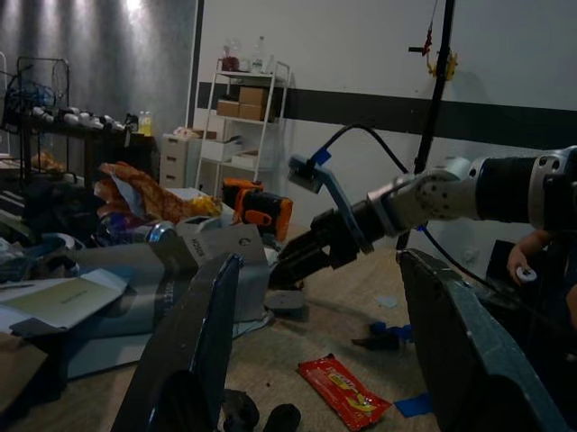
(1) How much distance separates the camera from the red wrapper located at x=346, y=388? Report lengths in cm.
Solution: 30.0 cm
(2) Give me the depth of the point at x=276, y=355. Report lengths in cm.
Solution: 33.9 cm
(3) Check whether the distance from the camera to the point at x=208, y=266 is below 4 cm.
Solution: No
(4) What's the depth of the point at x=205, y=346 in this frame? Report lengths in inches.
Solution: 2.8 in
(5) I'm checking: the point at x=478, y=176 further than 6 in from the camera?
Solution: Yes
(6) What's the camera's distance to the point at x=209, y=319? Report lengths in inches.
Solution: 3.0 in
